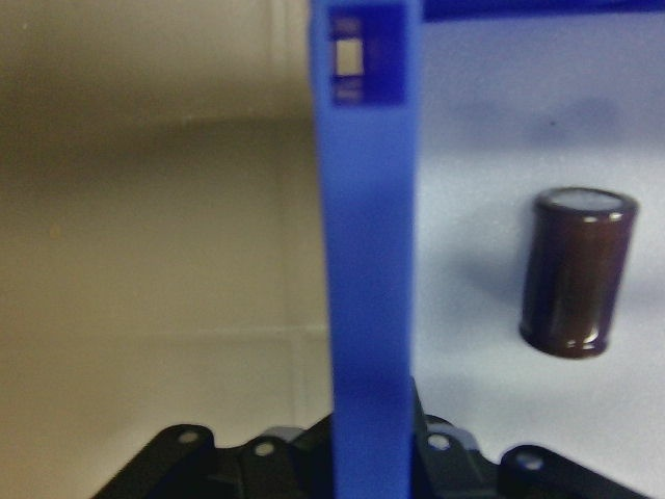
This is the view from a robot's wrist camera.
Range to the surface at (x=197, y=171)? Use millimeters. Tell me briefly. That's 289 millimeters.
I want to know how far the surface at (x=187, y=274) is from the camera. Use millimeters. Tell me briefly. Somewhere near 304 millimeters.
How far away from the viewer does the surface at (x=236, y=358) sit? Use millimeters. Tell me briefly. It's roughly 316 millimeters from the lens.
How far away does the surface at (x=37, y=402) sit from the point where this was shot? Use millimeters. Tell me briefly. Depth: 331 millimeters.
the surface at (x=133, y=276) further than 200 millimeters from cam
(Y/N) Y
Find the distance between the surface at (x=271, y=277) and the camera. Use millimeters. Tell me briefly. 304 millimeters or so.
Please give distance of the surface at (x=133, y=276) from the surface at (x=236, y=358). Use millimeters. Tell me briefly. ~84 millimeters
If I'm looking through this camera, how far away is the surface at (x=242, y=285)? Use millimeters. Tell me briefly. Estimated at 305 millimeters.
